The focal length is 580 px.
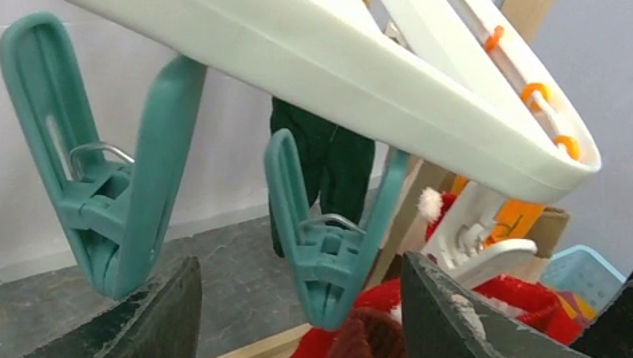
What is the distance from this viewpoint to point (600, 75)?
0.651 meters

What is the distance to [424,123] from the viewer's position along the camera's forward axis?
4.89 inches

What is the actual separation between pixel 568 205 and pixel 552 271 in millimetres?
103

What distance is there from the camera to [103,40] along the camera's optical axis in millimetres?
458

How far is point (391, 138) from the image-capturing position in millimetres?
124

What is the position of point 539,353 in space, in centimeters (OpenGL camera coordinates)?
(3.3, -2.6, -8.5)

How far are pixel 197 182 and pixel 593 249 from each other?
18.44 inches

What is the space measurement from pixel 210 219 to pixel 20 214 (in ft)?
0.657

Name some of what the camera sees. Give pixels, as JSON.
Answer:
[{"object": "hanger", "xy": [266, 20]}]

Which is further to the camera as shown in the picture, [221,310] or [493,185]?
[221,310]

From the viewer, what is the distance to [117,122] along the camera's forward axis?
1.683 feet

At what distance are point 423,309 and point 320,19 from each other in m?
0.062

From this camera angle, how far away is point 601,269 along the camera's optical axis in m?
0.665

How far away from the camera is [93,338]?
9.1cm

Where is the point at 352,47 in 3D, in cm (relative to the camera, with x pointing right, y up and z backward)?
(0.7, 2.4, -10.8)

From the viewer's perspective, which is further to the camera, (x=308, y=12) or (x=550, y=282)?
(x=550, y=282)

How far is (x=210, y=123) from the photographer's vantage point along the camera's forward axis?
22.90 inches

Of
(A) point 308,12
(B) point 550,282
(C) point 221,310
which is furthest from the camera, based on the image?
(B) point 550,282
